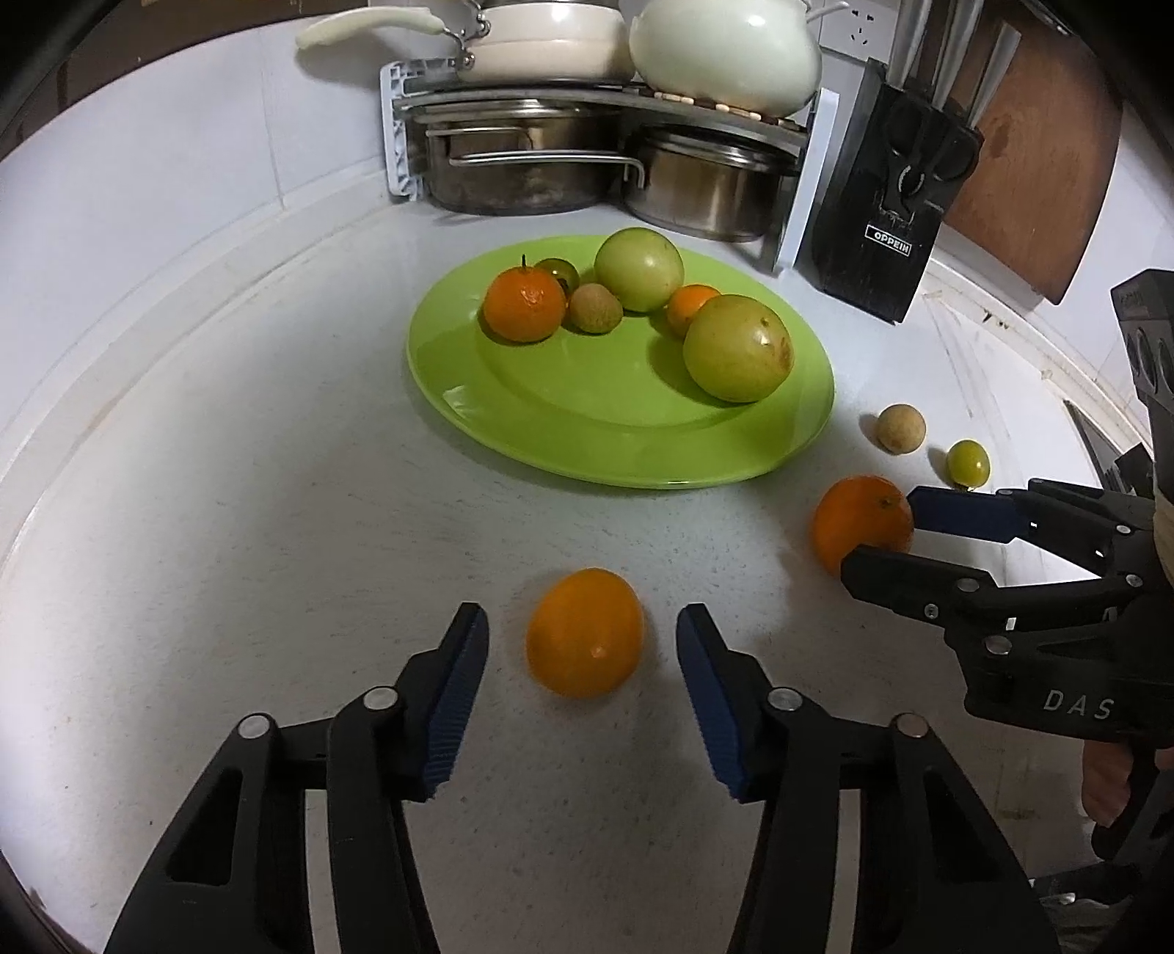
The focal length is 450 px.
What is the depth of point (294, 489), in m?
0.164
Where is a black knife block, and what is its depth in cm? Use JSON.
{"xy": [870, 253], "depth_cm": 26.8}
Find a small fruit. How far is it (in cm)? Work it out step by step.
Location: (585, 637)
Opposite edges: (585, 569), (585, 697)
Apparent size = 697 - 569 = 128 px
Actual size ≈ 3.5 cm
Distance = focal length · actual size / apparent size = 450 · 3.5 / 128 = 12.3 cm
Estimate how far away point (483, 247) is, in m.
0.307
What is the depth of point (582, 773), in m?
0.114
